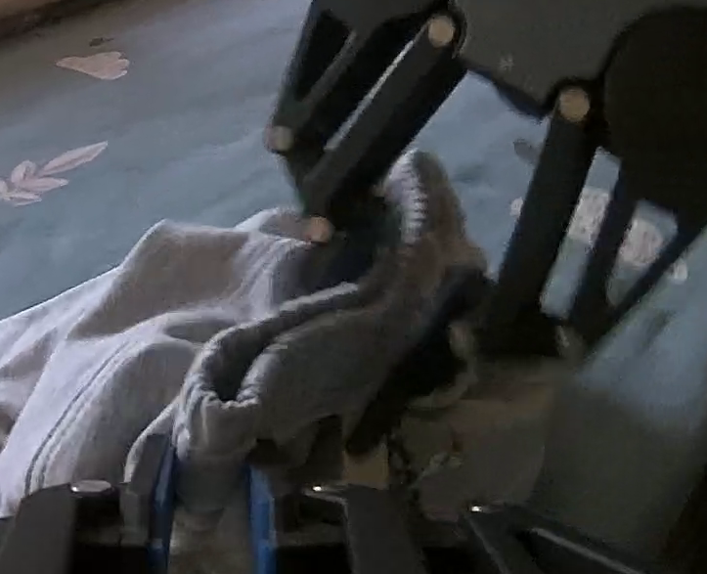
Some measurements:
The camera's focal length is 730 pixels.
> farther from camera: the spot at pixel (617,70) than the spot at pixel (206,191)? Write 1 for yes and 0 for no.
0
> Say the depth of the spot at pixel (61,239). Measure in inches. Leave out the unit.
18.3
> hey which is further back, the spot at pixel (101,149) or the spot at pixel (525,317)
spot at pixel (101,149)
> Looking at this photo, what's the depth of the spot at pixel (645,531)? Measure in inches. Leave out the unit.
10.7
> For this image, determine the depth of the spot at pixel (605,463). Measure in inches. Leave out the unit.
11.9
